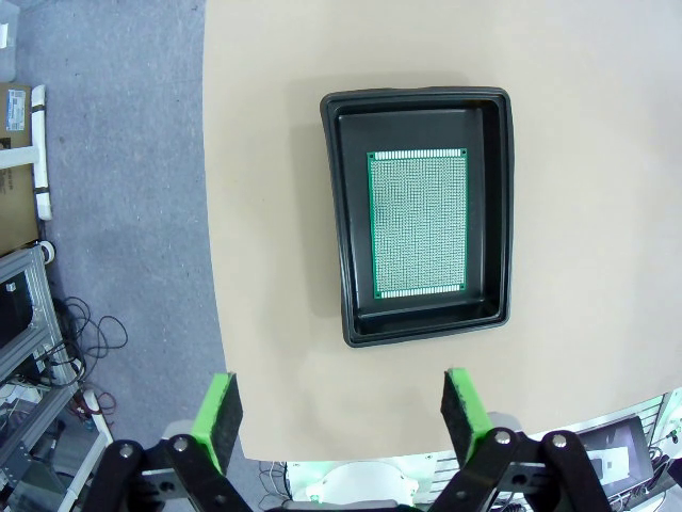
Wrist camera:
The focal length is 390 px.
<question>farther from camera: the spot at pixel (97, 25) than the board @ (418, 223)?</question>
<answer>Yep.</answer>
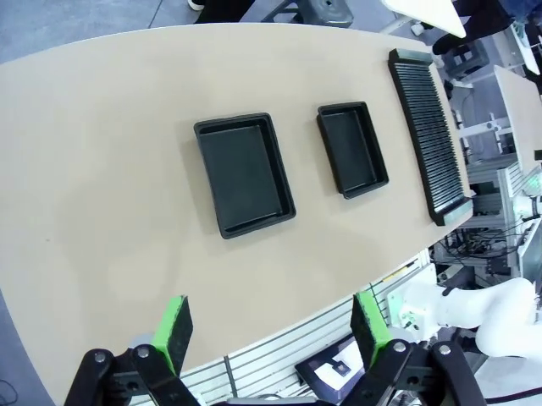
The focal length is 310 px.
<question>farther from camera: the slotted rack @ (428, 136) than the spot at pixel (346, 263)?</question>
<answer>Yep.</answer>
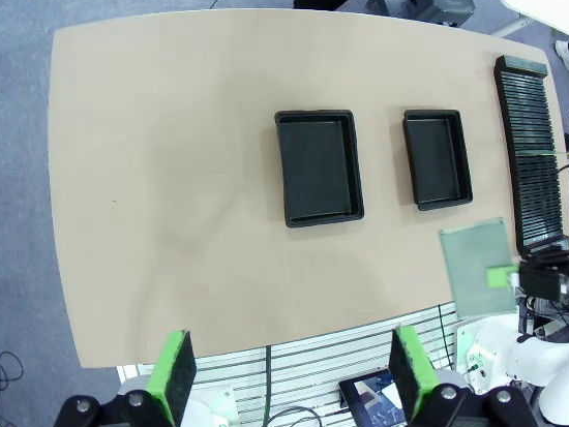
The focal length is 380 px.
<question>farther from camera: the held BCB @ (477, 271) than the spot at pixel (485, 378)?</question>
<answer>Nope.</answer>
